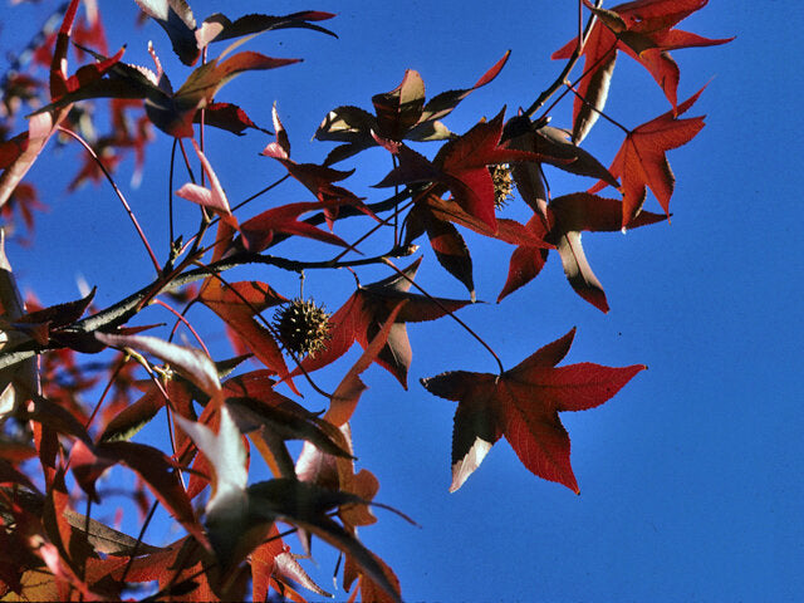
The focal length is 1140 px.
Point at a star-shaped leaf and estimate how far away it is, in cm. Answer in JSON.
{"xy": [525, 410], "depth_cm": 59.5}
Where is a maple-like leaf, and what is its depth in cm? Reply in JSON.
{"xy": [162, 93], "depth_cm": 49.4}
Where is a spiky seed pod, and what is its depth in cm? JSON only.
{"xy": [302, 327], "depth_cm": 64.5}
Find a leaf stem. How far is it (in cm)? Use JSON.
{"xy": [118, 194], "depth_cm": 54.9}
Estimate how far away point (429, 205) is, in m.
0.577
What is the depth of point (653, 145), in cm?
63.1
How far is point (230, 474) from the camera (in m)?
0.430
